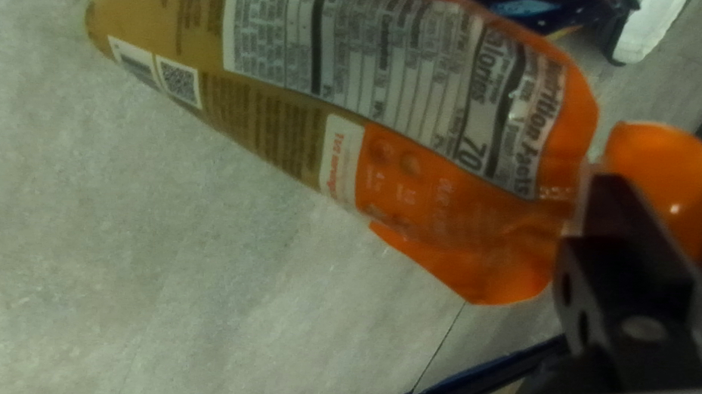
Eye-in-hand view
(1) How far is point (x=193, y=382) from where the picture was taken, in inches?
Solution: roughly 15.3 inches
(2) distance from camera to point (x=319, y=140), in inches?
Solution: roughly 7.3 inches
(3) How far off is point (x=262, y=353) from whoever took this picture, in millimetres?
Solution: roughly 421 millimetres
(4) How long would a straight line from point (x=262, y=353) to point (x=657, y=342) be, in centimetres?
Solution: roughly 32.6 centimetres
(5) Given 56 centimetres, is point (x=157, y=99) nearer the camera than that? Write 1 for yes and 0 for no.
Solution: 1
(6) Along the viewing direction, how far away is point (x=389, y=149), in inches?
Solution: roughly 6.9 inches
